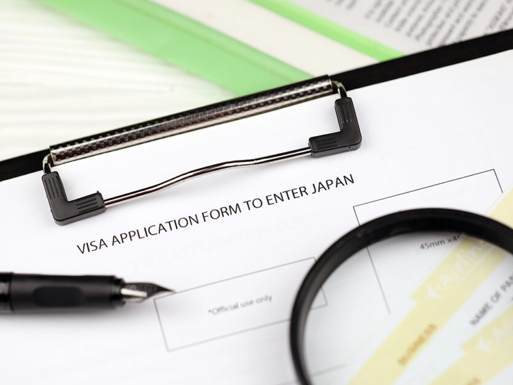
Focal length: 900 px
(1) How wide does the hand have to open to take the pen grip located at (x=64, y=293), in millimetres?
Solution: About 10mm.
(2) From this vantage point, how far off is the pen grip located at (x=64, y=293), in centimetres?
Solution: About 27.5cm.
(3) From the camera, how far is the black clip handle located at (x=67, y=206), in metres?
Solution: About 0.291m.
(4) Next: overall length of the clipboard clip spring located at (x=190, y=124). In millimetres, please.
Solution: About 105mm.
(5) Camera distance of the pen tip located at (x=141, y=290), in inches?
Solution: About 10.7in.
